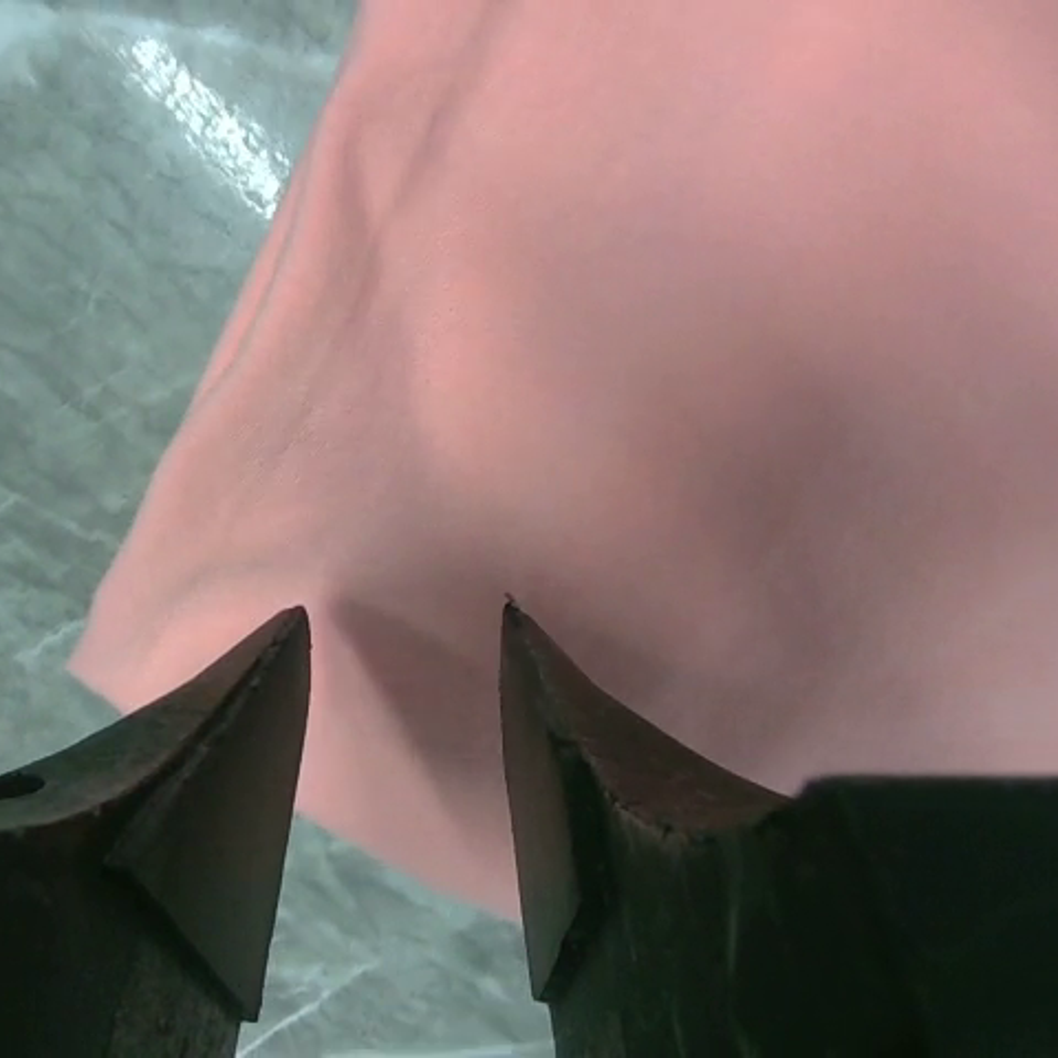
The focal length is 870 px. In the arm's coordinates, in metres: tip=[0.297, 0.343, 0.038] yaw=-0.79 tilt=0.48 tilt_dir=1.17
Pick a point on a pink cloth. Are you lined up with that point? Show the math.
Pink cloth: at (682, 325)
Where the gripper would land: (413, 604)
Gap right in the picture ≈ 0.041 m
Gap up in the picture ≈ 0.052 m
Picture right, in the arm's axes = (cos(yaw), sin(yaw)) = (cos(-0.79), sin(-0.79)) = (0.704, -0.710)
Picture up, in the arm's axes = (-sin(yaw), cos(yaw)) = (0.710, 0.704)
Move = gap right · picture right + gap up · picture up = 0.041 · (0.704, -0.710) + 0.052 · (0.710, 0.704) = (0.066, 0.007) m
Target = tip + move = (0.297, 0.343) + (0.066, 0.007) = (0.363, 0.350) m
Length of the move = √(0.066² + 0.007²) = 0.066 m
Lined up (within 0.02 m)? 0.066 ≥ 0.02, so no
